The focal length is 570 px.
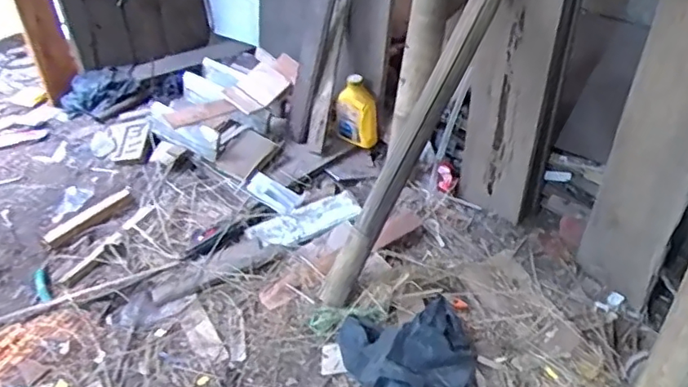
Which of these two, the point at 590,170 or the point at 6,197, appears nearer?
the point at 590,170

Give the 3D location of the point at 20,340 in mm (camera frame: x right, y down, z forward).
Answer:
(-626, 281, 1222)

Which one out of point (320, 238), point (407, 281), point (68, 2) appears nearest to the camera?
point (407, 281)

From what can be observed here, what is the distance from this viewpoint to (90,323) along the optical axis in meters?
1.24

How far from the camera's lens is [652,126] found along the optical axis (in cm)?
100.9

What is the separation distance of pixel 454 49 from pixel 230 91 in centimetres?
74.9

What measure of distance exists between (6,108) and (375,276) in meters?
1.42

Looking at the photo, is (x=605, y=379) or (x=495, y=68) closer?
(x=605, y=379)

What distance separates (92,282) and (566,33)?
3.755 ft

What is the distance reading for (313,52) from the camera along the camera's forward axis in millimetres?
1503

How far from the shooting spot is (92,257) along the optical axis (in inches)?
54.52

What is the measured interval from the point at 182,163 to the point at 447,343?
0.88 metres

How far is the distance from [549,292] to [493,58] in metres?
0.53

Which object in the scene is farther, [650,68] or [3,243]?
[3,243]

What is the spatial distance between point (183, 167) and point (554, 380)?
105.8 cm

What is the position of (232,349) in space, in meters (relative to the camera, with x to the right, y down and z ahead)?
(-0.209, 0.296, 1.162)

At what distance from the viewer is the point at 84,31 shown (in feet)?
6.39

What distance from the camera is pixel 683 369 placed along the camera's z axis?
0.87m

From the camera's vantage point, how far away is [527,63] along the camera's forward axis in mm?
1166

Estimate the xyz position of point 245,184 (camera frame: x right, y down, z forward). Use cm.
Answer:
(-24.4, -2.7, 147.8)

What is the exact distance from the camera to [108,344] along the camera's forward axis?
1194mm

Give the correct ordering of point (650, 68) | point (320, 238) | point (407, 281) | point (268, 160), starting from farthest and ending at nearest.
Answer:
point (268, 160), point (320, 238), point (407, 281), point (650, 68)

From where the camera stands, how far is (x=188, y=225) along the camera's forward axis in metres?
1.44
